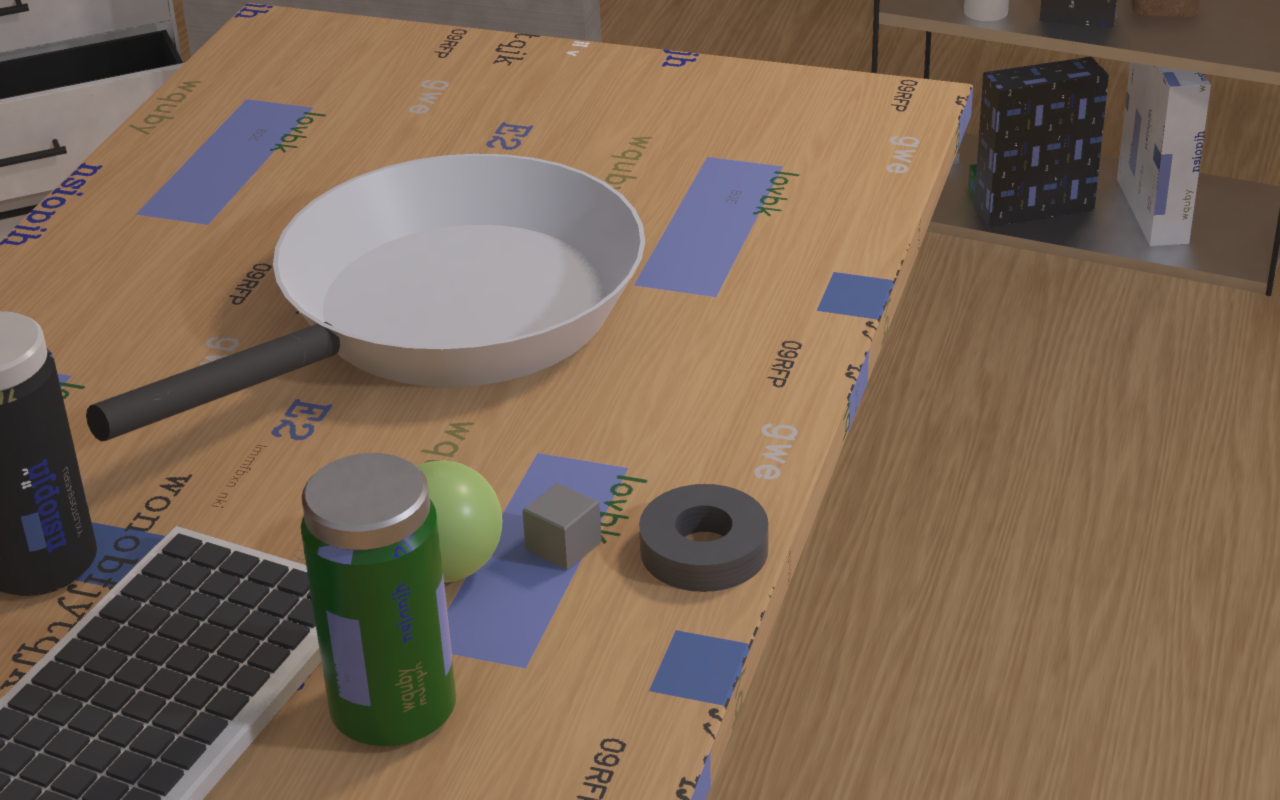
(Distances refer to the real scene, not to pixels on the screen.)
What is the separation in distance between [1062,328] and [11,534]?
198.5cm

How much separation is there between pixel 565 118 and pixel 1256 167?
1.906 m

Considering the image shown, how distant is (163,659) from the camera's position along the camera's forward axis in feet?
3.686

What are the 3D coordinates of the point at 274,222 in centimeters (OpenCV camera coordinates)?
(-25.6, -12.4, 151.5)

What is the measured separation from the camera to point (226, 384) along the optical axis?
1.265 metres

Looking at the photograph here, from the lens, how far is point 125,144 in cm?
161.4

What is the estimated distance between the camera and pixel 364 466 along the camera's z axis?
3.418ft

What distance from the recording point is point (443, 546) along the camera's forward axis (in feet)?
3.779

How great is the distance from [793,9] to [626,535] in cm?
264.6

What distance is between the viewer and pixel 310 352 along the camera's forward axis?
1.310 m

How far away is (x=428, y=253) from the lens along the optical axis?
1.467 meters

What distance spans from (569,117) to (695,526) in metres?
0.505

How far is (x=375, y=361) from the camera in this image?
1.334 m

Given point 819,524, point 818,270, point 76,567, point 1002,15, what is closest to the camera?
point 76,567

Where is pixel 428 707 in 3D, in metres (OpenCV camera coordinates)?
(-0.106, 0.153, 1.078)

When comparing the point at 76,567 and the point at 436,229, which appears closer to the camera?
the point at 76,567

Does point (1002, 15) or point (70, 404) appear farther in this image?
point (1002, 15)
